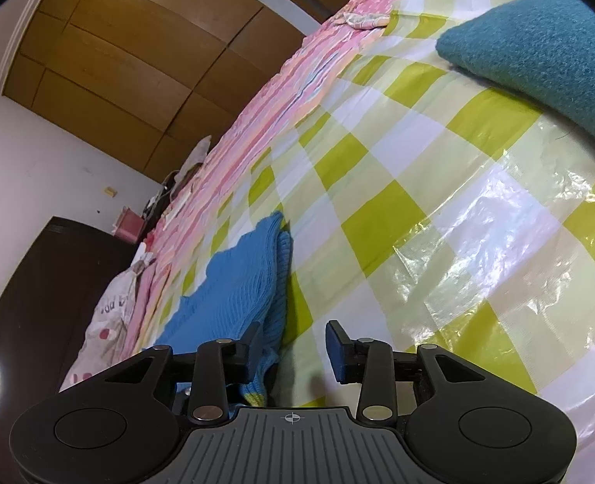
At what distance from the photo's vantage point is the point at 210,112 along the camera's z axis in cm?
199.4

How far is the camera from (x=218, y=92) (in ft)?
6.267

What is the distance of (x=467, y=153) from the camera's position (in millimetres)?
157

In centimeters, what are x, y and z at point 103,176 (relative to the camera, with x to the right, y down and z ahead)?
(-148.9, -52.4, 182.9)

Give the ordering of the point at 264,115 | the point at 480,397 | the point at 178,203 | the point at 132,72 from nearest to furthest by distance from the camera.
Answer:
the point at 480,397
the point at 264,115
the point at 178,203
the point at 132,72

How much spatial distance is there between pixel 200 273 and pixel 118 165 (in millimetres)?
2196

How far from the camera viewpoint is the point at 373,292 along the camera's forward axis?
173 mm

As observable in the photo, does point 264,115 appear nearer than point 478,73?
No

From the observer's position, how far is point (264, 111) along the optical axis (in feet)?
2.363

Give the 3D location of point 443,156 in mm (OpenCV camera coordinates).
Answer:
(98, -58, 172)

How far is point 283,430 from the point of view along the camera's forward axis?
0.050 m

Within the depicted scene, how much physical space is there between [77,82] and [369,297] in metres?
2.611

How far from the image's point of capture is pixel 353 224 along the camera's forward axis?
0.706ft

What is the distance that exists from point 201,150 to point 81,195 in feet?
3.265

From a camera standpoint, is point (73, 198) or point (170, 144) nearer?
point (73, 198)

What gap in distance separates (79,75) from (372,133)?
2505 mm

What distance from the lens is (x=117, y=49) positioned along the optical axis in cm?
149.6
